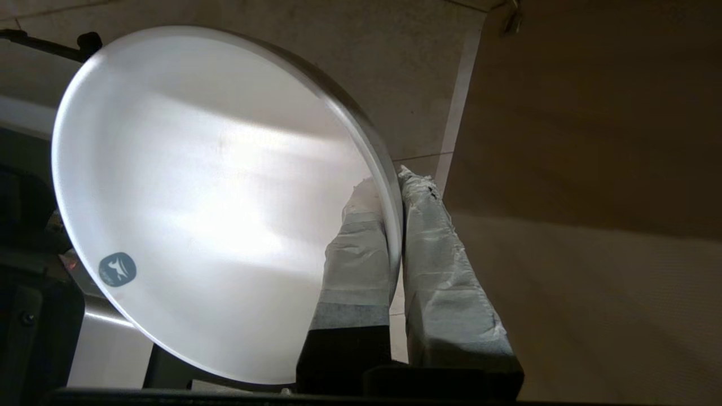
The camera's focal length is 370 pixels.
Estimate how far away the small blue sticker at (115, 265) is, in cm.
13.1
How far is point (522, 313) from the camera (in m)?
0.307
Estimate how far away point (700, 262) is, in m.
0.159
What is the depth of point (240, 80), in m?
0.118
